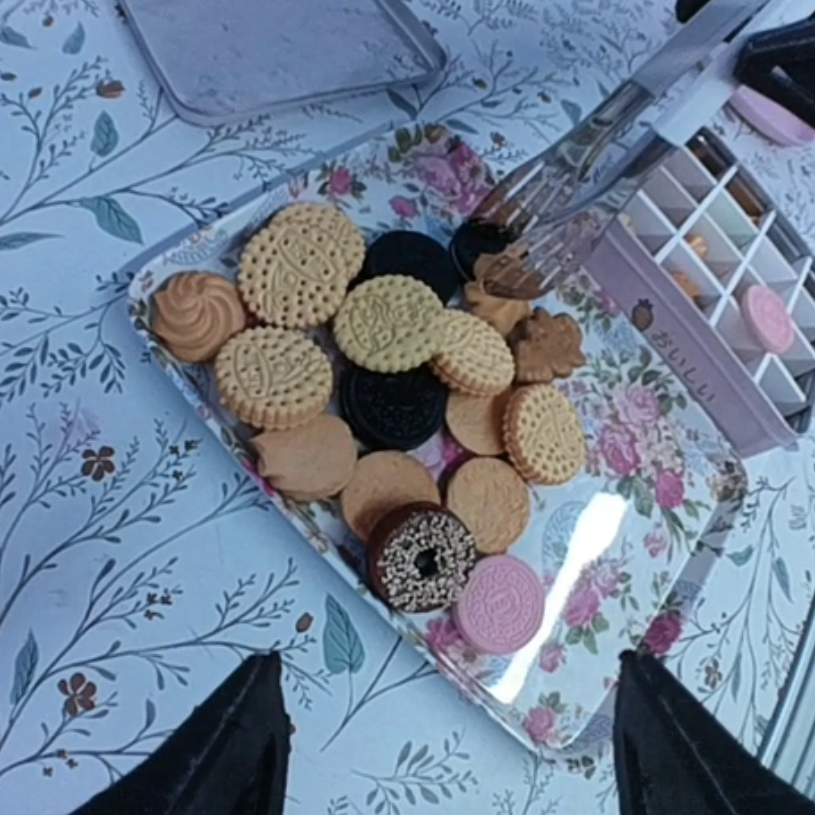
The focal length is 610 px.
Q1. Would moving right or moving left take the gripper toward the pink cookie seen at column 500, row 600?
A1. Right

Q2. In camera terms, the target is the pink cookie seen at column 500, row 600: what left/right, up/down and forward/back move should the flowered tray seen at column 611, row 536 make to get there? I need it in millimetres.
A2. Left 60 mm, down 16 mm, back 44 mm

